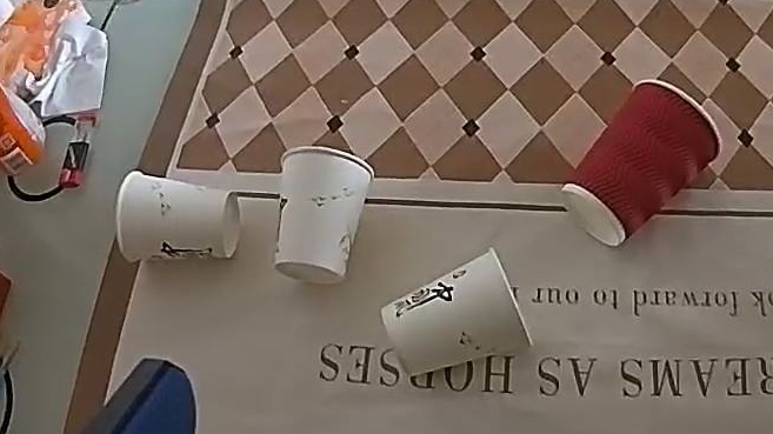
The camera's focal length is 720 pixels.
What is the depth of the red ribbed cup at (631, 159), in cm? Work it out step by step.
Actual size ~ 7.6 cm
Endpoints: (599, 135), (678, 194)
Apparent size = sqrt((678 - 599)**2 + (194 - 135)**2) = 99 px
Depth = focal length * actual size / apparent size = 720 * 7.6 / 99 = 55.3 cm
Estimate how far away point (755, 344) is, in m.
0.507
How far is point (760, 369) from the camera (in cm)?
49.5
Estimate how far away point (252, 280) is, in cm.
55.2
